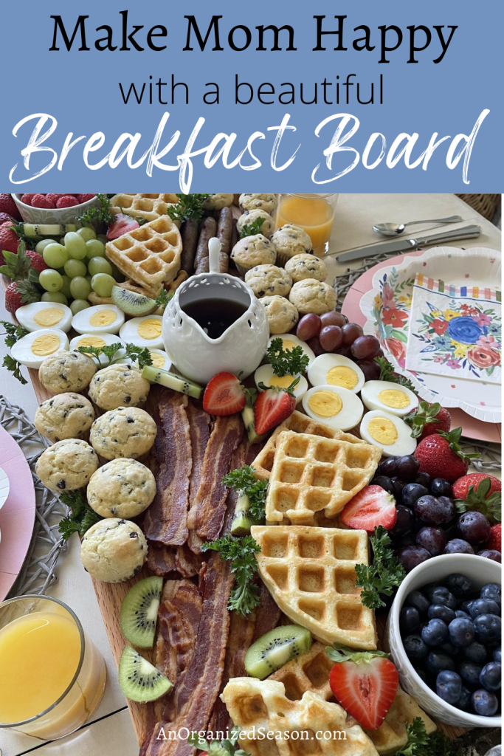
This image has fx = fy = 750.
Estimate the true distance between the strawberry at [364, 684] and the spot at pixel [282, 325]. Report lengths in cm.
roughly 34.0 cm
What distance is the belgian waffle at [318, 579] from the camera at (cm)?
roughly 57.1 cm
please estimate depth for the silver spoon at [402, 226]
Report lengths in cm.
roughly 94.4 cm
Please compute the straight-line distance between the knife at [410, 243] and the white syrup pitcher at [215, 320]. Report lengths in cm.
roughly 36.8 cm
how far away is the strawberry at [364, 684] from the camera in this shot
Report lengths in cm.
roughly 50.3 cm
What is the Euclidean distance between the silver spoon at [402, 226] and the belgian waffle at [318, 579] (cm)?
roughly 52.5 cm
